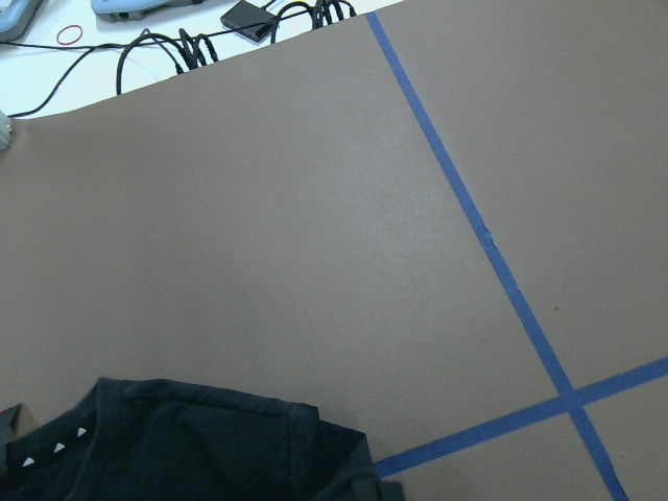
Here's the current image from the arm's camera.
[request] From where this photo was taken, how far away is point column 353, row 338? Measure in millimetres.
[reply] 339
[request] is the camera less than 510 millimetres away from point column 248, row 476
[reply] yes
[request] Let me know the depth of point column 288, row 222. Measure in millimetres.
[reply] 390
